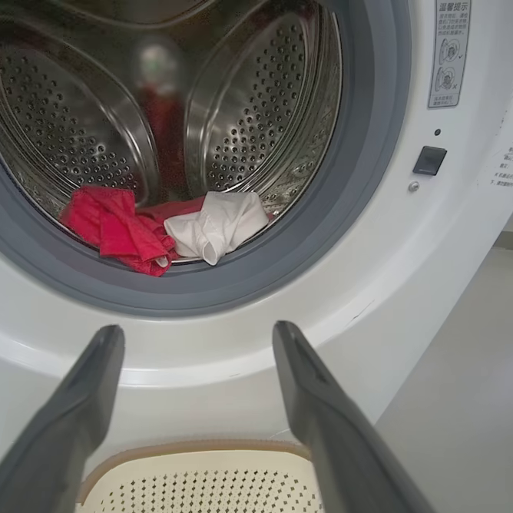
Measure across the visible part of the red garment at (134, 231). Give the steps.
Physical span ≈ 12.1 cm
Edge pixels: (69, 202), (173, 249)
Span in the image = sqrt((173 - 69)^2 + (249 - 202)^2) = 114 px
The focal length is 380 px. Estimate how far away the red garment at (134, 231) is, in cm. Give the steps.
Depth = focal length * physical span / span in the image = 380 * 12.1 / 114 = 40.3 cm
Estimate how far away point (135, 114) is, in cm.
56.4
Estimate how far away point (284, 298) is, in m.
0.37
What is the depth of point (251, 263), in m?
0.36
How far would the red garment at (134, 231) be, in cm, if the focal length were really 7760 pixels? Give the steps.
Depth = focal length * physical span / span in the image = 7760 * 12.1 / 114 = 823.6 cm
